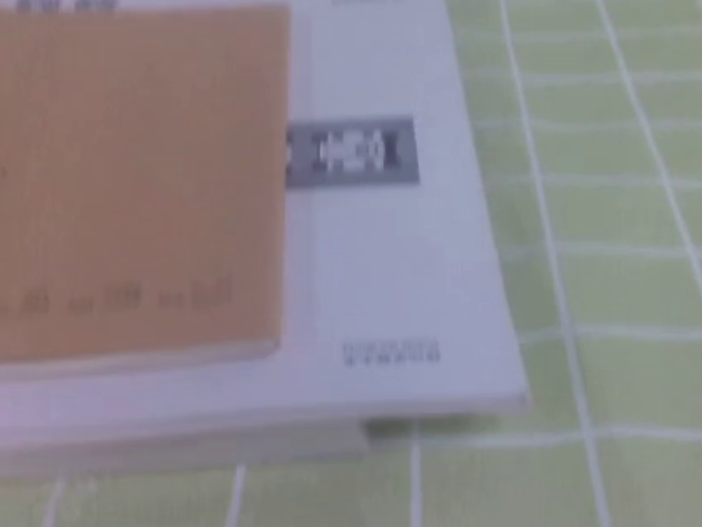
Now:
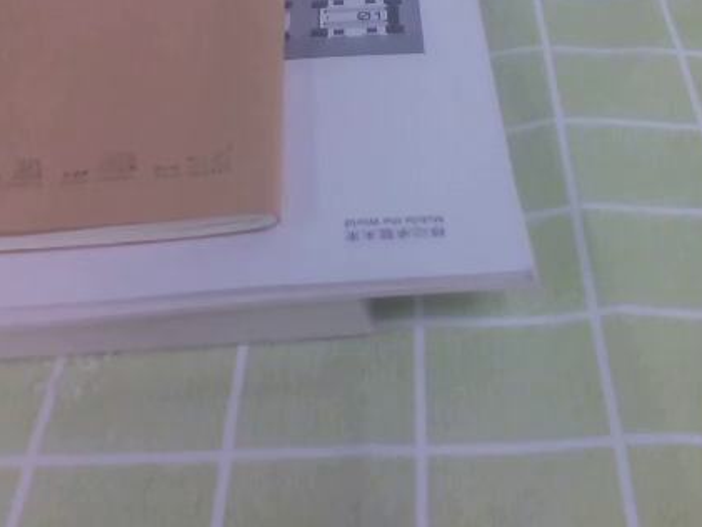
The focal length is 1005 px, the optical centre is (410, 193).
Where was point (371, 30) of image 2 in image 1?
[368, 163]
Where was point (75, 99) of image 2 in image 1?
[84, 229]
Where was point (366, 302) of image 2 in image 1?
[363, 423]
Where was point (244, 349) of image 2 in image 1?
[242, 470]
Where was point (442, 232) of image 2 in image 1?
[438, 356]
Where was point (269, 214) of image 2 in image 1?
[269, 340]
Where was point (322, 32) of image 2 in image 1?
[322, 164]
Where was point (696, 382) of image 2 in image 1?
[690, 506]
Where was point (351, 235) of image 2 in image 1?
[348, 360]
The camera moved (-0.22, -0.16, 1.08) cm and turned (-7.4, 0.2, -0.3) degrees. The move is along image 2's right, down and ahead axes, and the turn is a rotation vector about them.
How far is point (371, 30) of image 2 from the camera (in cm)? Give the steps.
Same point in image 1: (368, 163)
Lens distortion: small
With the camera's turn undone = (368, 163) rotated by (7.4, -0.2, 0.3) degrees = (364, 32)
Disparity in x = 364 - 371 = -7 px, too small to triangulate
Depth ~ 34.2 cm
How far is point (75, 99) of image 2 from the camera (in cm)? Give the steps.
Same point in image 1: (84, 229)
Lens distortion: small
With the camera's turn undone = (84, 229) rotated by (7.4, -0.2, 0.3) degrees = (79, 97)
Disparity in x = 79 - 75 = 4 px, too small to triangulate
Depth ~ 30.6 cm
